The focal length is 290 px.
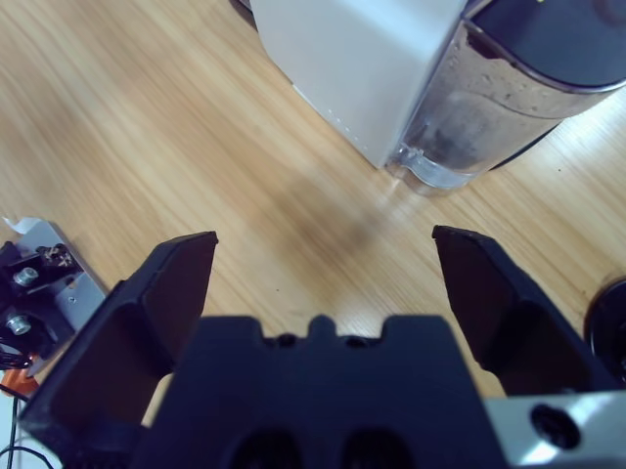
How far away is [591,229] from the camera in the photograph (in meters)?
0.277

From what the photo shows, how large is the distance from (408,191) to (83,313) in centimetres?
33.0

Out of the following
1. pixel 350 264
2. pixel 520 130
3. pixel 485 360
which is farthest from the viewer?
pixel 350 264

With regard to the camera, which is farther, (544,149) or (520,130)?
(544,149)

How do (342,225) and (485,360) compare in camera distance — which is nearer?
(485,360)

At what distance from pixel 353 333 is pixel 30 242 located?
0.327m

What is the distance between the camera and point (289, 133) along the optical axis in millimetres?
295

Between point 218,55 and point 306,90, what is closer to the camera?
point 306,90

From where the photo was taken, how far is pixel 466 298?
3.87 inches

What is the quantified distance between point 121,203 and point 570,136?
1.501 ft

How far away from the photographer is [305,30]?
20.9 centimetres

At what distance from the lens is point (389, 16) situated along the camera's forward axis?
143mm

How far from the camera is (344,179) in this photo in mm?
288

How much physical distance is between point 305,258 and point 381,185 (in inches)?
4.11

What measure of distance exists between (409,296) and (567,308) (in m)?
0.149

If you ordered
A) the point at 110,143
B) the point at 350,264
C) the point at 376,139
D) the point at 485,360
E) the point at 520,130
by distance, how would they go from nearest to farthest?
1. the point at 485,360
2. the point at 520,130
3. the point at 376,139
4. the point at 350,264
5. the point at 110,143

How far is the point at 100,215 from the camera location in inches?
11.39

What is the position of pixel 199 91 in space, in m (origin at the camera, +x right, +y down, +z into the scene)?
(-0.128, -0.165, 0.303)

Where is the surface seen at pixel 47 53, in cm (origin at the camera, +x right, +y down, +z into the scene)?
(-31.1, -22.2, 31.3)

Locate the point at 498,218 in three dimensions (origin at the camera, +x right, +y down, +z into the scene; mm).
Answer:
(171, -29, 281)

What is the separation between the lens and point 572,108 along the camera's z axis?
129 mm

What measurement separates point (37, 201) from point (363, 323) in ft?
1.159

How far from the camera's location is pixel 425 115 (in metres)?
0.186
